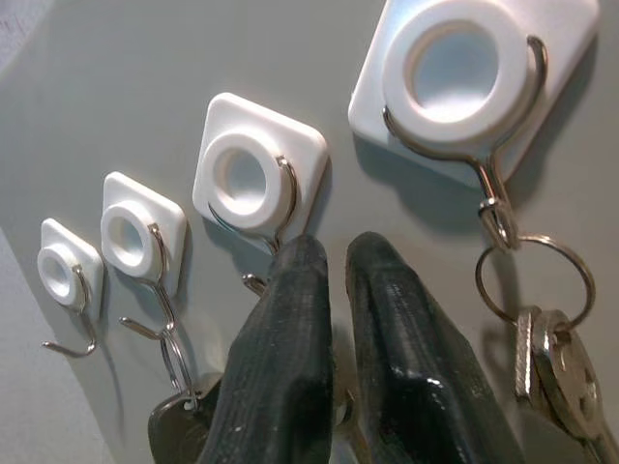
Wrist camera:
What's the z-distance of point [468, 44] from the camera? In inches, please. It's roughly 3.1 inches from the lens.
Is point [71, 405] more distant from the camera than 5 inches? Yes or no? yes
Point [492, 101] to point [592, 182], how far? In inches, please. The distance is about 1.1 inches.
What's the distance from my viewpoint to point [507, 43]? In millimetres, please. Looks like 75 millimetres.
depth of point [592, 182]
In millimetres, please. Its depth is about 82 millimetres.
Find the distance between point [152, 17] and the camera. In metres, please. About 0.129 metres from the camera.
